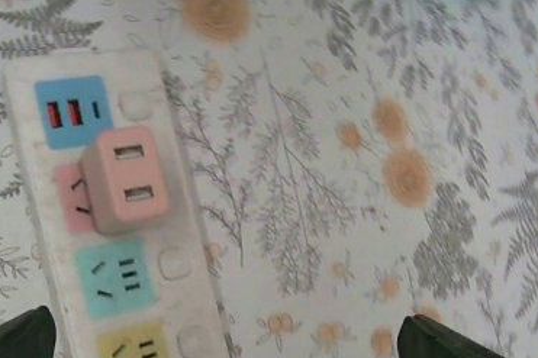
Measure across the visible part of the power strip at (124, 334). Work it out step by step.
Physical size: about 7.8 cm
Edge pixels: (67, 349), (218, 311)
Size in the image = sqrt((218 - 67)^2 + (349 - 311)^2) = 156 px
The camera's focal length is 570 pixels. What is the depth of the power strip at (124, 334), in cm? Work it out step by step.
Depth = focal length * physical size / size in the image = 570 * 7.8 / 156 = 28.5 cm
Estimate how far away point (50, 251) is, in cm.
27.0
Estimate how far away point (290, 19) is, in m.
0.373
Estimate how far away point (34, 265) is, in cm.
29.4
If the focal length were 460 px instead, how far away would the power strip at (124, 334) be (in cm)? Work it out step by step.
Depth = focal length * physical size / size in the image = 460 * 7.8 / 156 = 23.0 cm
